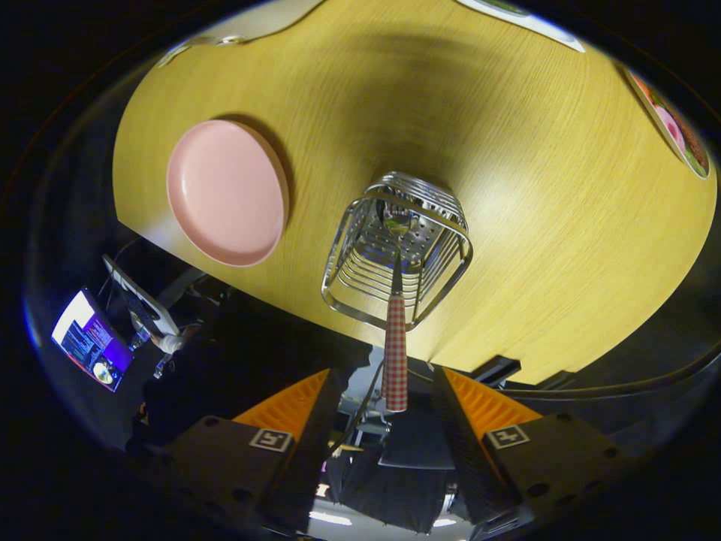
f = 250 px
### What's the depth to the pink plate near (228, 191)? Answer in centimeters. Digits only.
25.2

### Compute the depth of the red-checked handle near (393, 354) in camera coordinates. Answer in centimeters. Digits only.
13.8

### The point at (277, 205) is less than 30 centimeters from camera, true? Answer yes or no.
yes

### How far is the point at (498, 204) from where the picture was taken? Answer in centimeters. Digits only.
17.7

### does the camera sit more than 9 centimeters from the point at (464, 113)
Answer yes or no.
yes

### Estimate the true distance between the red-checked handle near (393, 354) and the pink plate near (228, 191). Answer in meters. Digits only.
0.270

